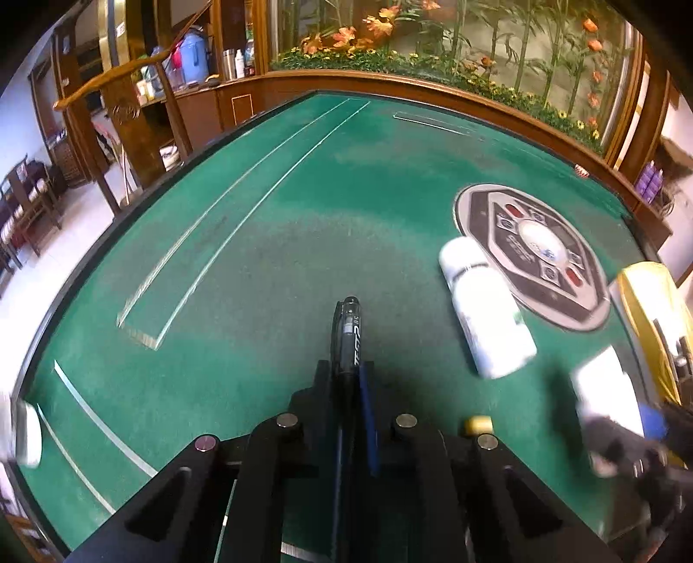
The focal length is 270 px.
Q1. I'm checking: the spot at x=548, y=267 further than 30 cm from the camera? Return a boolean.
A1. false

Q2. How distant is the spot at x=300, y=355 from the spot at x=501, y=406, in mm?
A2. ~111 mm

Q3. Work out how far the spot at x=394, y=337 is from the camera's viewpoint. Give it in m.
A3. Its depth is about 0.140 m.

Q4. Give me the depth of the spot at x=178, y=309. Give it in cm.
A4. I'd estimate 14.5 cm.

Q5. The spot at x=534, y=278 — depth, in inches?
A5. Roughly 6.6 in from the viewpoint.

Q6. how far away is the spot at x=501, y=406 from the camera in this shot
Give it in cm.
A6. About 11.6 cm from the camera.

